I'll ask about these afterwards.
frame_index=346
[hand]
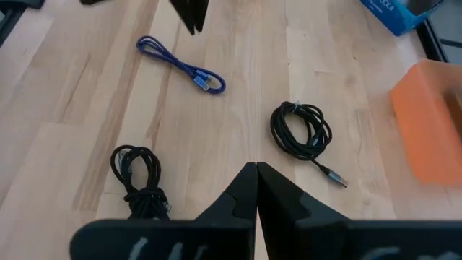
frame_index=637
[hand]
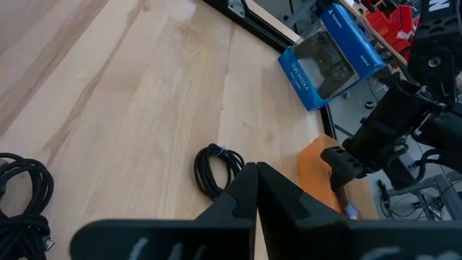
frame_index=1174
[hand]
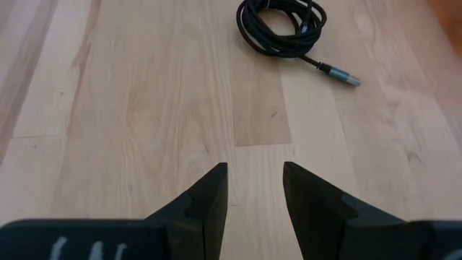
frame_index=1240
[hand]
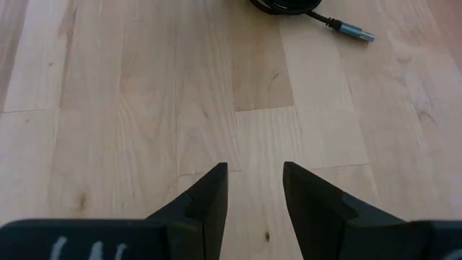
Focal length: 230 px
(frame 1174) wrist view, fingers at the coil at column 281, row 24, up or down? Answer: up
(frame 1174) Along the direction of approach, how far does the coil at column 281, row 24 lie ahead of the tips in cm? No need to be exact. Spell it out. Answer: eighteen centimetres
